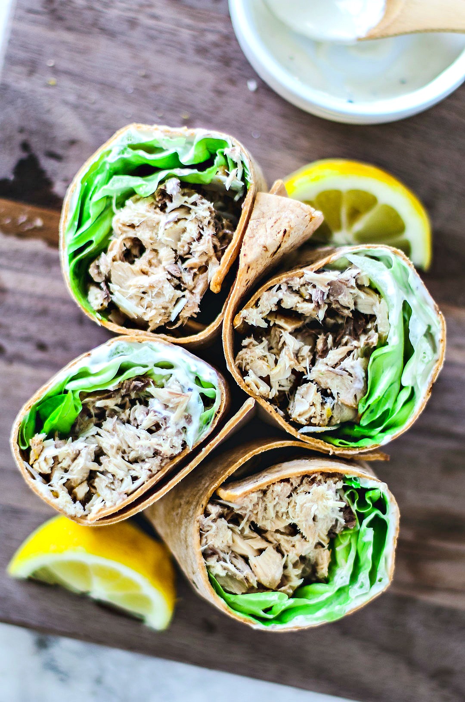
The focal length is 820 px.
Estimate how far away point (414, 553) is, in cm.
32.5
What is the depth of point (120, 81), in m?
0.316
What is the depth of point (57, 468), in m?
0.244
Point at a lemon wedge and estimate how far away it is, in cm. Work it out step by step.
Position in the image: (103, 566)
Edges: (24, 542), (174, 588)
Size in pixels = √((174 - 24)² + (588 - 542)²) = 157 px
Actual size ≈ 5.8 cm
Distance = focal length · actual size / size in pixels = 820 · 5.8 / 157 = 30.3 cm
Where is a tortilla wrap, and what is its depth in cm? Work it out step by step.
Position in the image: (161, 230)
Edges: (106, 326), (215, 133)
Size in pixels = √((215 - 106)² + (326 - 133)²) = 222 px
Actual size ≈ 6.7 cm
Distance = focal length · actual size / size in pixels = 820 · 6.7 / 222 = 24.7 cm
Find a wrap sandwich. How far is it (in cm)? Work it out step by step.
Position in the image: (282, 533)
Edges: (144, 512), (393, 548)
Size in pixels = √((393 - 144)² + (548 - 512)²) = 252 px
Actual size ≈ 7.7 cm
Distance = focal length · actual size / size in pixels = 820 · 7.7 / 252 = 25.1 cm
